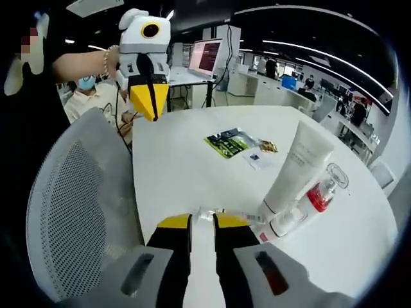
Input: What's the camera depth reading for the screen at x=206, y=57?
Output: I'd say 0.624 meters.
Input: how far is the white tube at x=299, y=166 from the screen at x=206, y=57 in real life
Output: That's roughly 0.742 meters.
Input: the depth at the spot at x=153, y=117?
Output: Close to 0.134 meters.
Input: In terms of distance from the camera, does the white tube at x=299, y=166 exceed the spot at x=133, y=135?
Output: no
Input: Tell me the distance between the camera and the spot at x=214, y=163.
Output: 0.348 meters, roughly.
